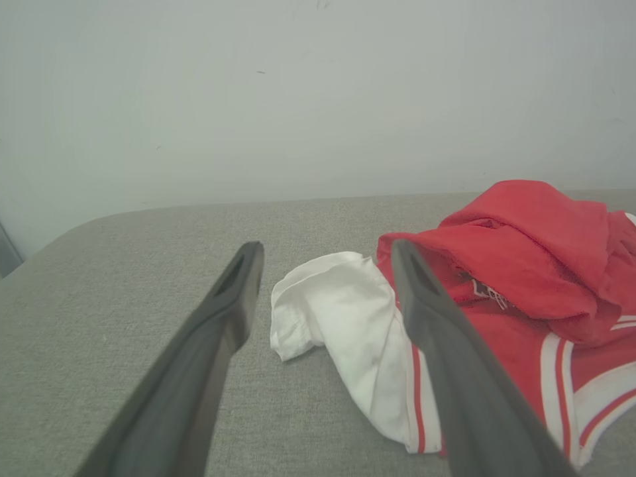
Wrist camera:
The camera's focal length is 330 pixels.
Question: Depth of the spot at pixel (x=9, y=191) from the viewer in metres? Reply in plain English.
Answer: The distance between the camera and the spot at pixel (x=9, y=191) comes out to 0.663 m.

Question: What's the depth of the spot at pixel (x=426, y=39) in this frame in metres? Reply in plain English.
Answer: Seen from the camera, the spot at pixel (x=426, y=39) lies at a depth of 0.503 m.

Question: What's the distance to the spot at pixel (x=479, y=211) from the camera position in metres? Reply in plain English.
Answer: Relative to the camera, the spot at pixel (x=479, y=211) sits at a depth of 0.267 m.

Question: Which is nearer in depth, the spot at pixel (x=65, y=91) or the spot at pixel (x=116, y=205)? Reply in plain English.
Answer: Between the spot at pixel (x=65, y=91) and the spot at pixel (x=116, y=205), the one that comes first in depth is the spot at pixel (x=65, y=91).

Question: From the camera's viewpoint, is the spot at pixel (x=101, y=105) closer in than the spot at pixel (x=184, y=280)?
Answer: no

Question: From the spot at pixel (x=479, y=211), how far is the spot at pixel (x=101, y=105) in metres? Reply in plain English.
Answer: The Euclidean distance from the spot at pixel (x=479, y=211) to the spot at pixel (x=101, y=105) measures 0.633 m.

Question: The spot at pixel (x=426, y=39) is how far from the spot at pixel (x=184, y=280) in metres? Reply in plain English.
Answer: The segment joining the spot at pixel (x=184, y=280) and the spot at pixel (x=426, y=39) has a length of 0.508 m.

